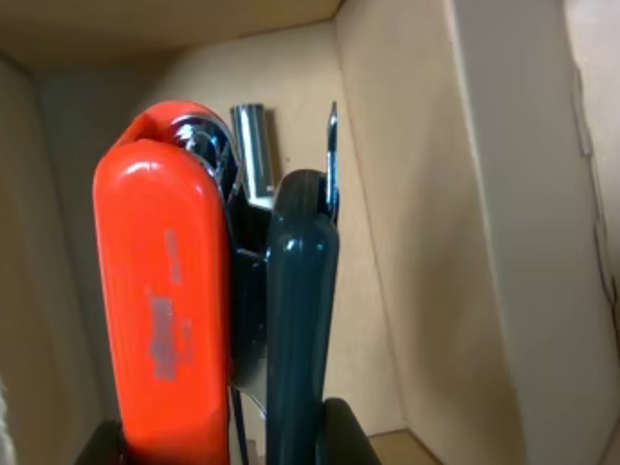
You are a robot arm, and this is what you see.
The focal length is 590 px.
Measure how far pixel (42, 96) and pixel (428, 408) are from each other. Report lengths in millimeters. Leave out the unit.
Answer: 205
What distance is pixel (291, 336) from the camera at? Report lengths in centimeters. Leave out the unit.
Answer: 6.7
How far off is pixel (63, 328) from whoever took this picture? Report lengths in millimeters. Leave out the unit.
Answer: 214
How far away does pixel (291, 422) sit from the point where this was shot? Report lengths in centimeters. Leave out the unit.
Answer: 6.9
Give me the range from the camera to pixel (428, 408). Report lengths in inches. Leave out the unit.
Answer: 9.5
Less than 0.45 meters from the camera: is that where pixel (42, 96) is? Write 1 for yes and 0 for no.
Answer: 1
